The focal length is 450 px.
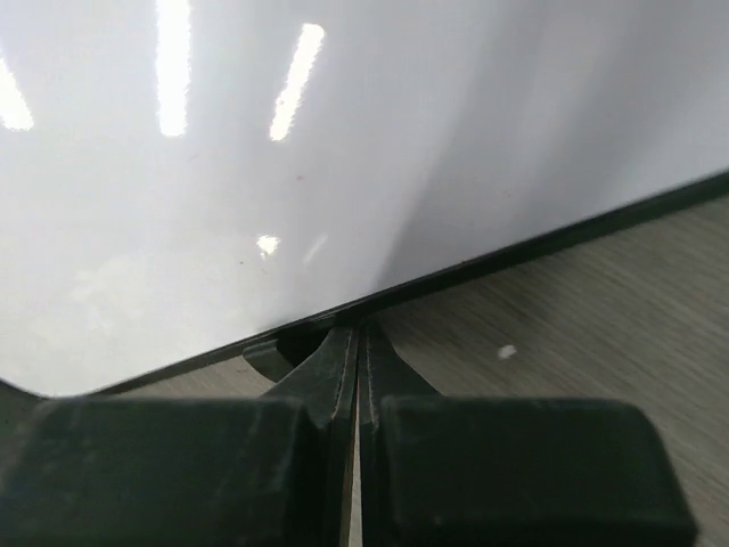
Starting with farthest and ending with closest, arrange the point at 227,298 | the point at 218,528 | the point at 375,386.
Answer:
the point at 227,298 > the point at 375,386 > the point at 218,528

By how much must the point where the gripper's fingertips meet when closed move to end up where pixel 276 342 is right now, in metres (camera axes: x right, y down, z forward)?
(-0.029, 0.006, 0.008)

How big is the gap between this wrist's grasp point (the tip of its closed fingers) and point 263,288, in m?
0.041

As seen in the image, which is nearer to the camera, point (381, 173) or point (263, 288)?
point (381, 173)

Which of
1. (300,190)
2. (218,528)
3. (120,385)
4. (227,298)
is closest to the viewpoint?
(218,528)

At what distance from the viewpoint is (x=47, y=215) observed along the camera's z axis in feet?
0.684

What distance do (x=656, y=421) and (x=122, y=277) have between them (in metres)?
0.207

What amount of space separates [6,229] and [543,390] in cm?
26.0

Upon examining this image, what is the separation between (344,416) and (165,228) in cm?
14.1

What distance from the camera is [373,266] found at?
14.6 cm

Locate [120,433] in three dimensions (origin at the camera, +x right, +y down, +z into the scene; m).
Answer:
(-0.018, 0.012, 0.033)

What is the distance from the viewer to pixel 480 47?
118 mm

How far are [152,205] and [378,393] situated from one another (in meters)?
0.142

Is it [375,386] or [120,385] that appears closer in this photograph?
[375,386]

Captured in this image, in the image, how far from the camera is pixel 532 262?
0.125 metres

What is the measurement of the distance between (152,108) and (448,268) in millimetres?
127

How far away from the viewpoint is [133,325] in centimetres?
20.2

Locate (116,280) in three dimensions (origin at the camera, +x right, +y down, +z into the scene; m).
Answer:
(-0.112, 0.004, 0.199)

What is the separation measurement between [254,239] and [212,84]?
5.6 centimetres

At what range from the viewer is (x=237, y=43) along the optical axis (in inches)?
5.79

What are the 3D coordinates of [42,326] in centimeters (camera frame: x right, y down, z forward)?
(-17.0, 2.8, 23.2)

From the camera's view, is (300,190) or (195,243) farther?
(195,243)

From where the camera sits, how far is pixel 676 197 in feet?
0.353

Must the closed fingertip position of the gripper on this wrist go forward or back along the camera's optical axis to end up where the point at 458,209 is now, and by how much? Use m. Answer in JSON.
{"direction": "back", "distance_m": 0.019}

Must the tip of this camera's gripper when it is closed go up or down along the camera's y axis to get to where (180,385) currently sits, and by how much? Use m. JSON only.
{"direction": "down", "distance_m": 0.032}

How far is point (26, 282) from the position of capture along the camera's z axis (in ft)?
0.749

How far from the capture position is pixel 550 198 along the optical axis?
0.391 ft
